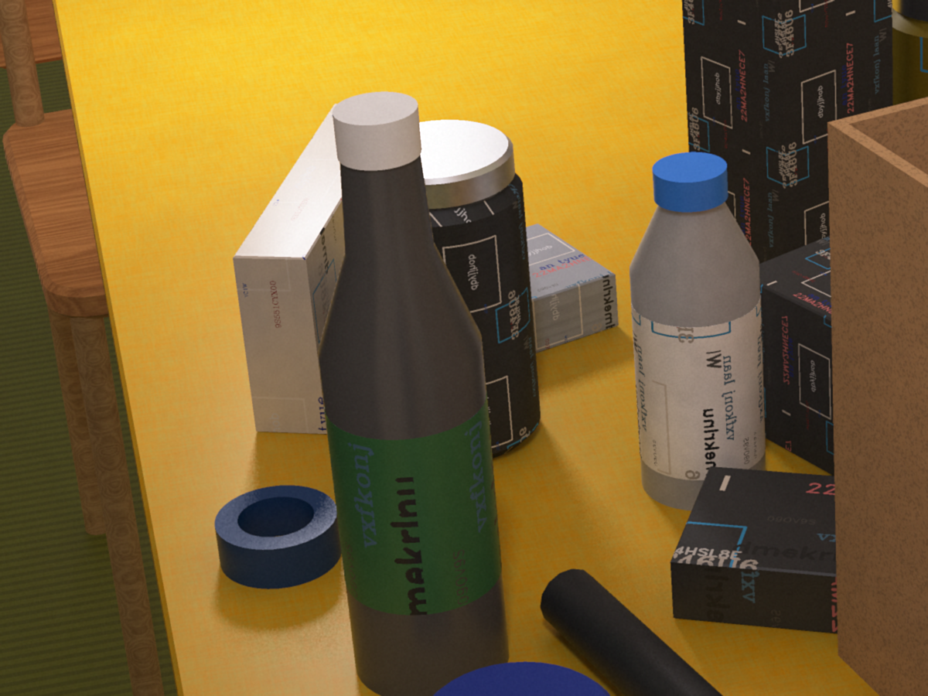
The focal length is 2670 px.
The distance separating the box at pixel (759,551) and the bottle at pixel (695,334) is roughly 9.8 centimetres.
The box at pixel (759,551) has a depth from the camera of 103.4 centimetres.
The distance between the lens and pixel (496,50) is 160.4 centimetres.
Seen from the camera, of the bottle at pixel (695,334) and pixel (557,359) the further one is pixel (557,359).
